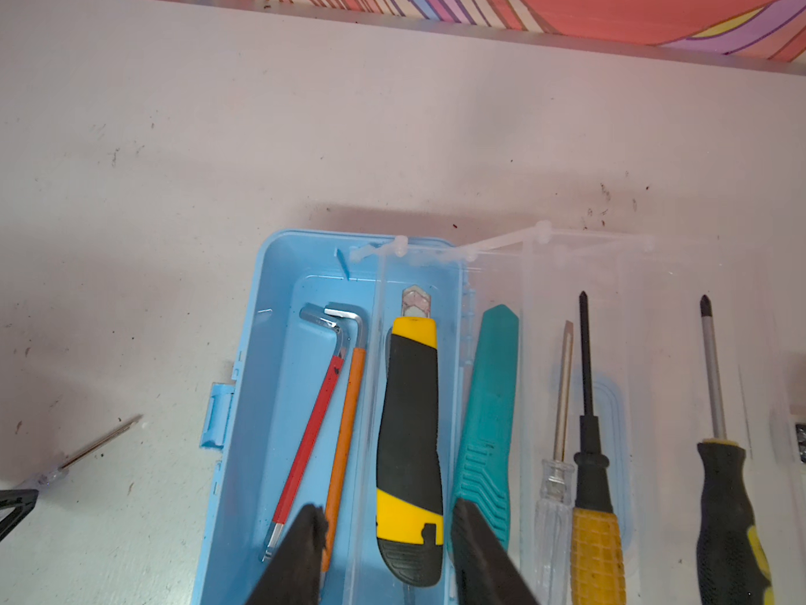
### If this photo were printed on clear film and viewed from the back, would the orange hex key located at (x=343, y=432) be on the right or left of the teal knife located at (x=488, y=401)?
right

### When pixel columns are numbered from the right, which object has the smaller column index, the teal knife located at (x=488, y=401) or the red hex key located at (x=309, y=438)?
the teal knife

